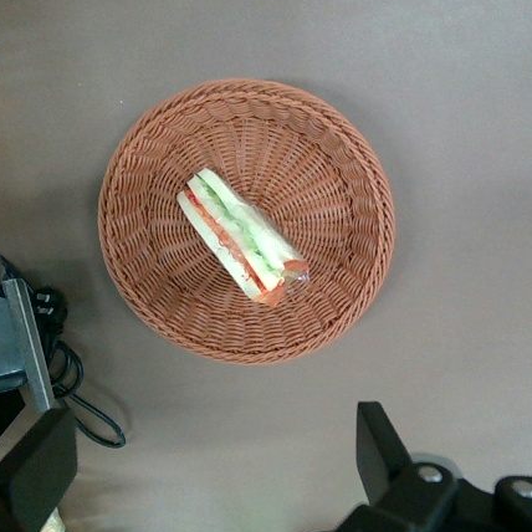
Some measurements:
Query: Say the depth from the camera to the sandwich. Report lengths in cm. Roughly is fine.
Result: Somewhere near 45cm.
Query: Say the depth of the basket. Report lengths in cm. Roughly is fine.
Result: Somewhere near 51cm.
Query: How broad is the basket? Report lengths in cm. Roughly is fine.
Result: Around 29cm across.
